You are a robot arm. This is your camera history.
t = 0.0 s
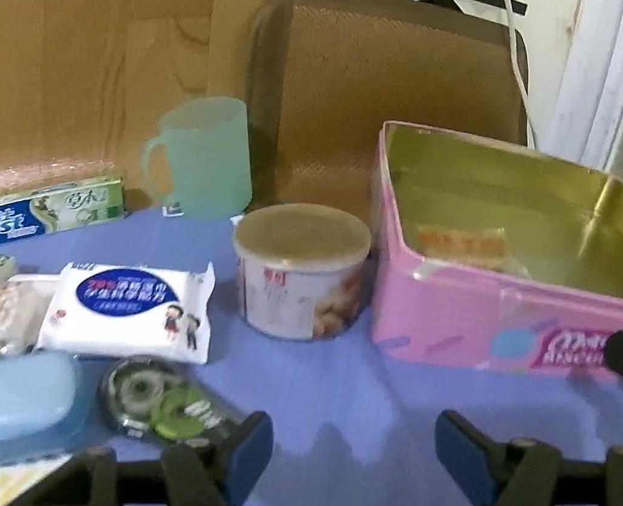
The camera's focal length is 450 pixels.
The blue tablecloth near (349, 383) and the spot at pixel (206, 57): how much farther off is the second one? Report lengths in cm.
Around 20 cm.
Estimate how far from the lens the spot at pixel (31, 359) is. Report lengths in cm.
Around 19 cm.
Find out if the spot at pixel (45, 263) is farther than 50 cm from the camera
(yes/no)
No.
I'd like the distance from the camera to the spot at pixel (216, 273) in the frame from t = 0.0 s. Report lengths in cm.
Around 33 cm.
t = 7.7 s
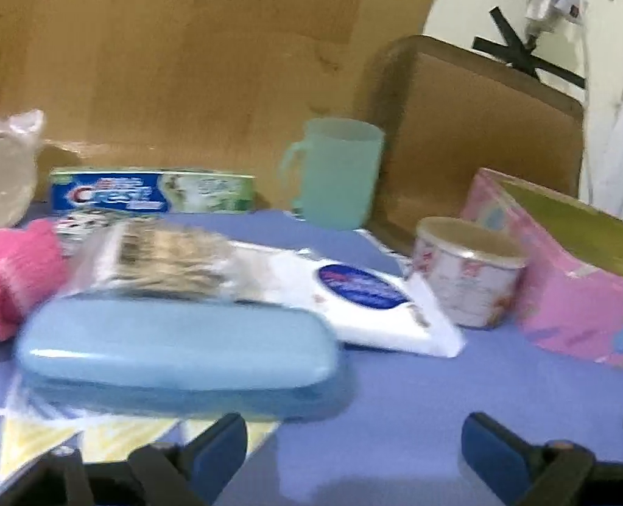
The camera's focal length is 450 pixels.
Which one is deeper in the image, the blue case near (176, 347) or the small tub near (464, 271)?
The small tub.
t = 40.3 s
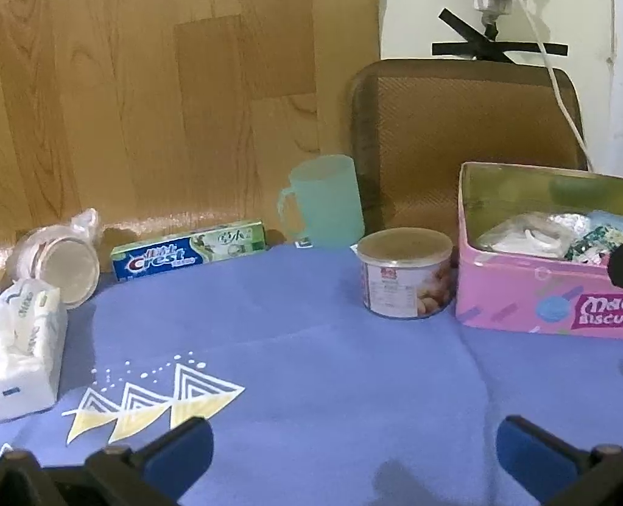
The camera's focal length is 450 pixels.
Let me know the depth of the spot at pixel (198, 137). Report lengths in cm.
Around 58 cm.
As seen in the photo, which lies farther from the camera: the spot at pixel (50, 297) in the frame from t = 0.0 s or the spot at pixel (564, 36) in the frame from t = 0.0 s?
The spot at pixel (564, 36) in the frame from t = 0.0 s.
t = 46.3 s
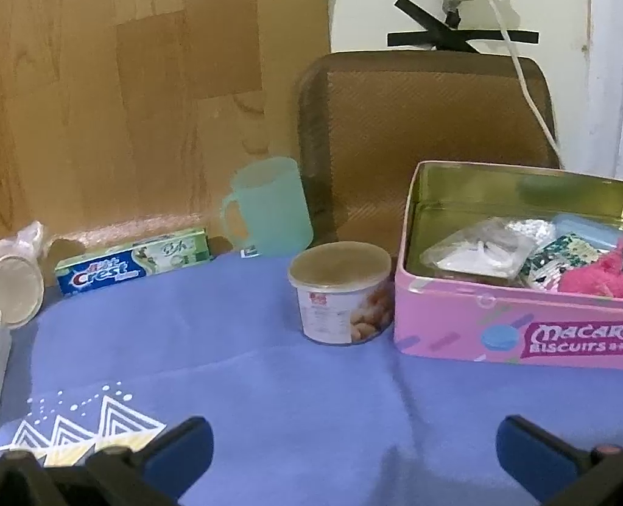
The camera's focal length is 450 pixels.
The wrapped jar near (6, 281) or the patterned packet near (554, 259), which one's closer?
The patterned packet.
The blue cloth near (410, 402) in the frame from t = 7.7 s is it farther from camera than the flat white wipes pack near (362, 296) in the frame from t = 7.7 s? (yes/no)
No.
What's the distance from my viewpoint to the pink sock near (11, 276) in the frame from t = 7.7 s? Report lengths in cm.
Around 17 cm.
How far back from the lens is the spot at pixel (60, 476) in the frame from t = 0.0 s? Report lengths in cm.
Around 8 cm.
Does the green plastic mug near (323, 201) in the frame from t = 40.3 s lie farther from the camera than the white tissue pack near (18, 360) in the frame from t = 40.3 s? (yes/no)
Yes.
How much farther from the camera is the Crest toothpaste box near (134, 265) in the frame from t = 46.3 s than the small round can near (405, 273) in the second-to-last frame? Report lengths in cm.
15 cm.
